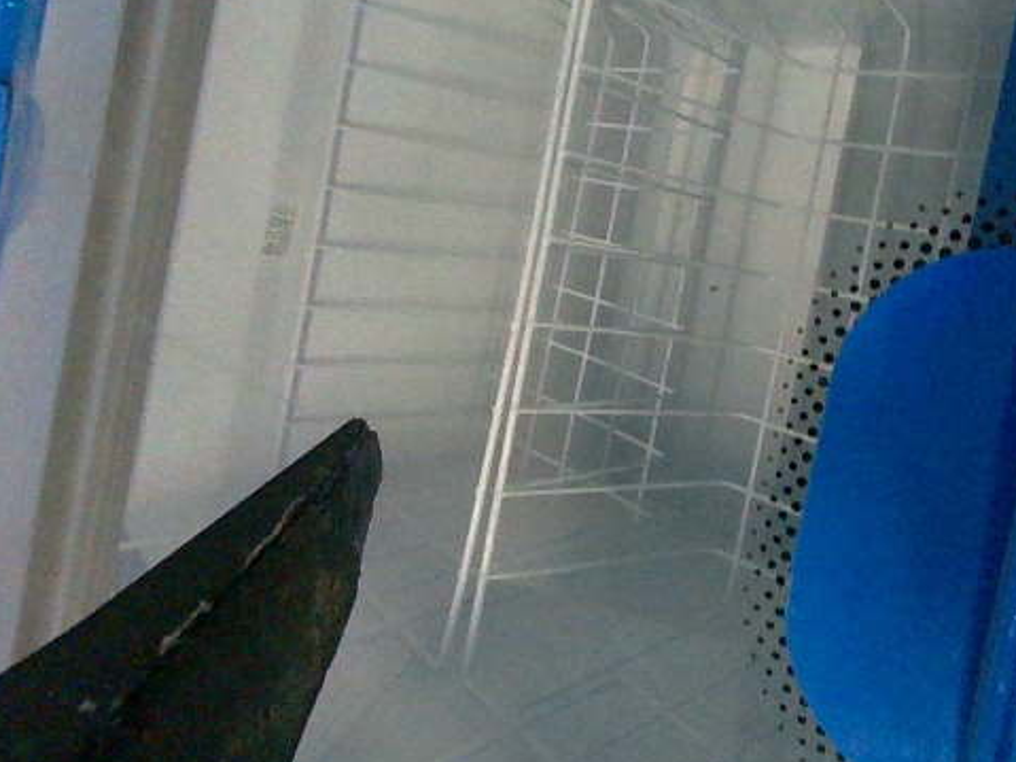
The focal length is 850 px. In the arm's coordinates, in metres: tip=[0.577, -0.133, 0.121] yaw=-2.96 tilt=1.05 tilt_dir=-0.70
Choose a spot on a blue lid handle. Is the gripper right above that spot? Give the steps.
Blue lid handle: at (957, 497)
Going straight down, the gripper lands at: (850, 457)
Error right in the picture ≈ 0.015 m
Error up in the picture ≈ -0.005 m
Picture right, in the arm's axes = (cos(yaw), sin(yaw)) = (cos(-2.96), sin(-2.96)) = (-0.984, -0.181)
Picture up, in the arm's axes = (-sin(yaw), cos(yaw)) = (0.181, -0.984)
Move = error right × picture right + error up × picture up = 0.015 × (-0.984, -0.181) + (-0.005) × (0.181, -0.984) = (-0.016, 0.002) m
Goal = tip + move = (0.577, -0.133) + (-0.016, 0.002) = (0.561, -0.131) m
Length of the move = √((-0.016)² + 0.002²) = 0.016 m
Lined up (within 0.02 m)? 0.016 < 0.02, so yes
